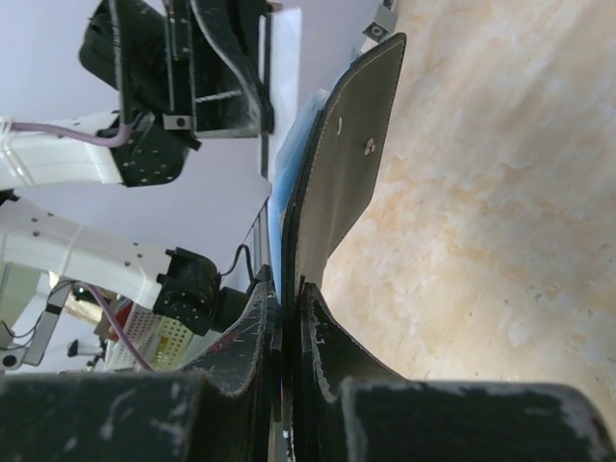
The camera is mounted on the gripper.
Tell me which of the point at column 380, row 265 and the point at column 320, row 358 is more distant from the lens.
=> The point at column 380, row 265.
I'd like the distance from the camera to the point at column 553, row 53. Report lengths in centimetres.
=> Roughly 26.9 centimetres.
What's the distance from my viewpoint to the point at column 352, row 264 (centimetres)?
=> Roughly 41.2 centimetres.
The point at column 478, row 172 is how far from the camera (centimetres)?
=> Roughly 29.2 centimetres.
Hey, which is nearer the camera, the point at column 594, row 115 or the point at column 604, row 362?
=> The point at column 604, row 362.
